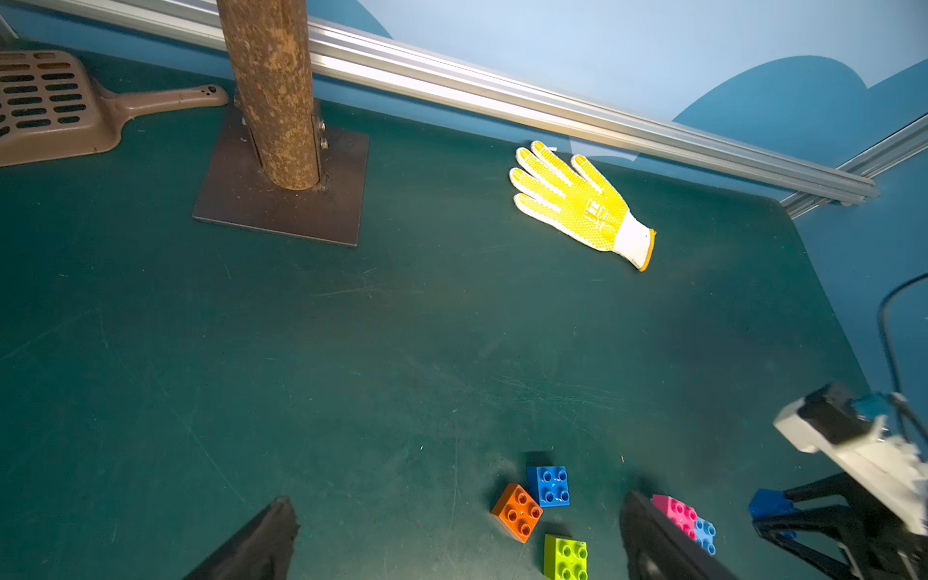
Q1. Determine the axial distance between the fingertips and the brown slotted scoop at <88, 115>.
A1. 25.9 cm

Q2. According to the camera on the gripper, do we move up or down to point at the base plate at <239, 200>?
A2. Up

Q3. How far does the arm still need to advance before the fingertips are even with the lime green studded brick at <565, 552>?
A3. 9.9 cm

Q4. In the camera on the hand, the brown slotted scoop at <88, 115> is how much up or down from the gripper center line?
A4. Up by 10.0 cm

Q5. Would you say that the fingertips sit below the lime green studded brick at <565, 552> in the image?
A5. No

